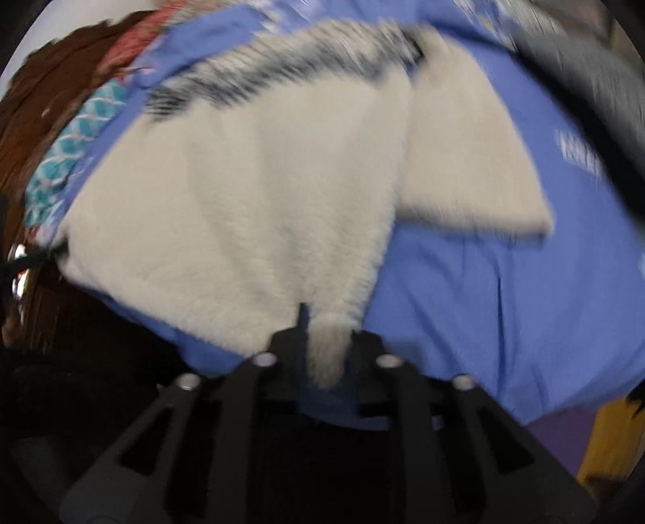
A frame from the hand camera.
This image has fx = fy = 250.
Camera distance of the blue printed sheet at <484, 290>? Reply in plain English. The blue printed sheet at <484, 290> sits about 12.1 cm away.
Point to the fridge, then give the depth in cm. I can't spot any fridge.
